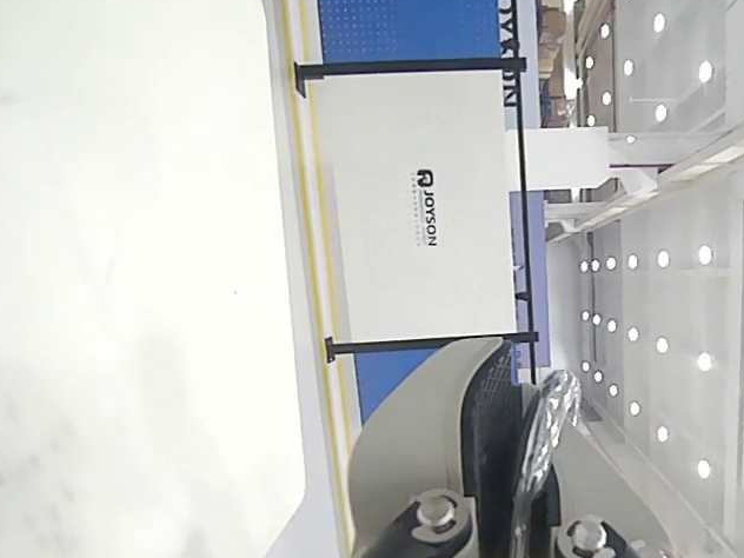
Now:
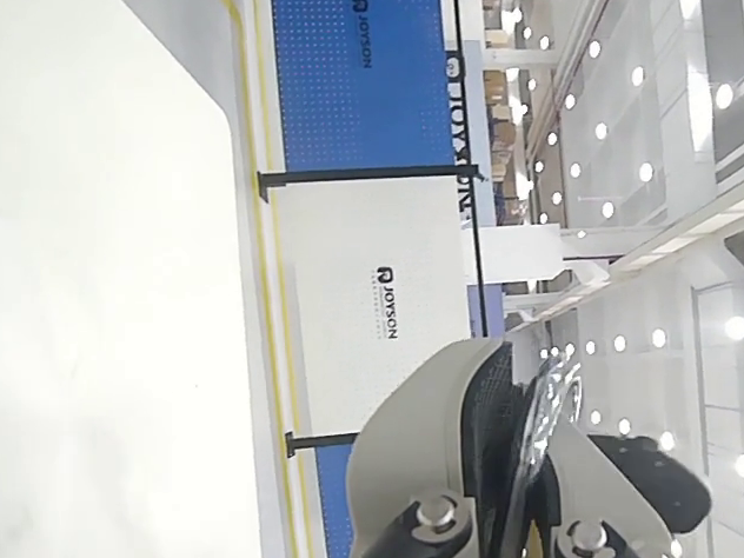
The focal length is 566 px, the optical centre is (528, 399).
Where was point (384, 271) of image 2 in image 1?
[424, 174]
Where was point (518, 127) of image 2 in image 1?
[569, 17]
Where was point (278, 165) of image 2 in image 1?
[315, 55]
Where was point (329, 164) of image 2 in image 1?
[367, 55]
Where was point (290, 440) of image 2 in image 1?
[330, 346]
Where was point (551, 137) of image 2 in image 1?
[604, 28]
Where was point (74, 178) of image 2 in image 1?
[96, 61]
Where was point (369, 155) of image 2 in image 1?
[409, 46]
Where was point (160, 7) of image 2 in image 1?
out of view
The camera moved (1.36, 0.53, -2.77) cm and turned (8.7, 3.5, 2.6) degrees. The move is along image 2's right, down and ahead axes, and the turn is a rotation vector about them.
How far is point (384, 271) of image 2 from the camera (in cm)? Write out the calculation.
In image 1: (424, 174)
Lens distortion: small
Without the rotation = (424, 174) rotated by (-8.7, -3.5, -2.6) degrees = (386, 272)
Shift in x = 386 − 384 = 2 px, too small to triangulate
Estimated depth ≈ 313.2 cm
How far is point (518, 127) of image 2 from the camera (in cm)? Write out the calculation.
In image 1: (569, 17)
Lens distortion: too large to triangulate
Estimated depth ≈ 1024.7 cm
